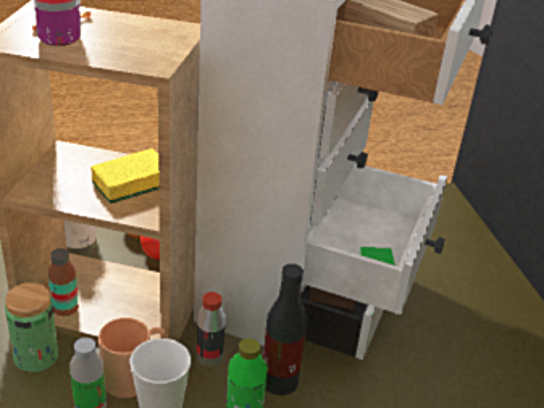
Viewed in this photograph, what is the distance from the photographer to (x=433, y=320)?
54.67 inches

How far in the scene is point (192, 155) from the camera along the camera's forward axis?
115.5 centimetres

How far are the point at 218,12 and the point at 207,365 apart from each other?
0.570 m

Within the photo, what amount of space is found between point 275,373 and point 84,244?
0.479 metres

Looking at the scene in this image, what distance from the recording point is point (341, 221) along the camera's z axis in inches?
54.01

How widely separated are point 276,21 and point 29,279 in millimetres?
634

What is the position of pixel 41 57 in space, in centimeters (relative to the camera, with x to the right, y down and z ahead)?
(-30.3, -19.3, 99.3)

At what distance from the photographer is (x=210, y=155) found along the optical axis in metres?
1.131

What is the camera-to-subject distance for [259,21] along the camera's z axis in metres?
0.990

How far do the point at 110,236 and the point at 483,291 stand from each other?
0.714 metres

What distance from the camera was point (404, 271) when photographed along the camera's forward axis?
1146 millimetres

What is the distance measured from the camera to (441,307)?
4.653ft

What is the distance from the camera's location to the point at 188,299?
1304mm

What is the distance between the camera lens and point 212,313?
1.196m

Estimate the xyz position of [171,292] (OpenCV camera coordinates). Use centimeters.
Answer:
(-15.5, 13.7, 118.6)

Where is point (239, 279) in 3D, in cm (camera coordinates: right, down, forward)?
(-5.3, 12.2, 124.1)
